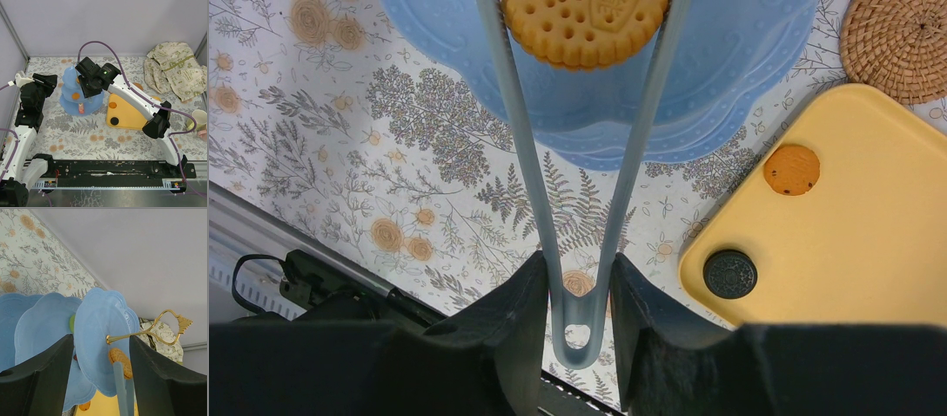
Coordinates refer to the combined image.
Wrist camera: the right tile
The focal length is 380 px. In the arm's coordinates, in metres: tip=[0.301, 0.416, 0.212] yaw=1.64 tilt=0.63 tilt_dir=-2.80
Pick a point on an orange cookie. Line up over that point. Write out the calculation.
Orange cookie: pixel (792, 170)
Going straight down, the gripper lands at: (625, 173)
Error right in the image: about 0.139 m
Error up in the image: about 0.007 m
Image right, in the arm's axes = (cos(yaw), sin(yaw)) = (cos(1.64), sin(1.64)) = (-0.069, 0.998)
Image up, in the arm's axes = (-sin(yaw), cos(yaw)) = (-0.998, -0.069)
Move = error right * image right + error up * image up = 0.139 * (-0.069, 0.998) + 0.007 * (-0.998, -0.069) = (-0.017, 0.138) m
Goal = tip + move = (0.301, 0.416) + (-0.017, 0.138) = (0.284, 0.554) m
Length of the move = sqrt((-0.017)^2 + 0.138^2) = 0.139 m
Lined up before moving (within 0.02 m)? 0.139 >= 0.02, so no
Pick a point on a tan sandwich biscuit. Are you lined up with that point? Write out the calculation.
Tan sandwich biscuit: pixel (583, 31)
Going straight down, the gripper lands at: (625, 173)
Error right in the image: about 0.008 m (measured in the arm's xy plane; from this camera angle, the point appears left of the landing spot)
Error up in the image: about 0.077 m
Image right, in the arm's axes = (cos(yaw), sin(yaw)) = (cos(1.64), sin(1.64)) = (-0.069, 0.998)
Image up, in the arm's axes = (-sin(yaw), cos(yaw)) = (-0.998, -0.069)
Move = error right * image right + error up * image up = 0.008 * (-0.069, 0.998) + 0.077 * (-0.998, -0.069) = (-0.077, 0.003) m
Goal = tip + move = (0.301, 0.416) + (-0.077, 0.003) = (0.224, 0.419) m
Length of the move = sqrt((-0.077)^2 + 0.003^2) = 0.077 m
Lined up (within 0.02 m)? 0.077 >= 0.02, so no
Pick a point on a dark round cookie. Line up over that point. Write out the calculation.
Dark round cookie: pixel (729, 274)
Going straight down, the gripper lands at: (625, 173)
Error right in the image: about 0.097 m
Error up in the image: about -0.087 m
Image right, in the arm's axes = (cos(yaw), sin(yaw)) = (cos(1.64), sin(1.64)) = (-0.069, 0.998)
Image up, in the arm's axes = (-sin(yaw), cos(yaw)) = (-0.998, -0.069)
Move = error right * image right + error up * image up = 0.097 * (-0.069, 0.998) + (-0.087) * (-0.998, -0.069) = (0.080, 0.103) m
Goal = tip + move = (0.301, 0.416) + (0.080, 0.103) = (0.381, 0.519) m
Length of the move = sqrt(0.080^2 + 0.103^2) = 0.130 m
Lined up before moving (within 0.02 m)? 0.130 >= 0.02, so no
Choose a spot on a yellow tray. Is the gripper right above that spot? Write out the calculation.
Yellow tray: pixel (871, 234)
Going straight down, the gripper lands at: (625, 173)
Error right in the image: about 0.209 m
Error up in the image: about -0.047 m
Image right, in the arm's axes = (cos(yaw), sin(yaw)) = (cos(1.64), sin(1.64)) = (-0.069, 0.998)
Image up, in the arm's axes = (-sin(yaw), cos(yaw)) = (-0.998, -0.069)
Move = error right * image right + error up * image up = 0.209 * (-0.069, 0.998) + (-0.047) * (-0.998, -0.069) = (0.032, 0.212) m
Goal = tip + move = (0.301, 0.416) + (0.032, 0.212) = (0.333, 0.628) m
Length of the move = sqrt(0.032^2 + 0.212^2) = 0.214 m
Lined up (within 0.02 m)? 0.214 >= 0.02, so no
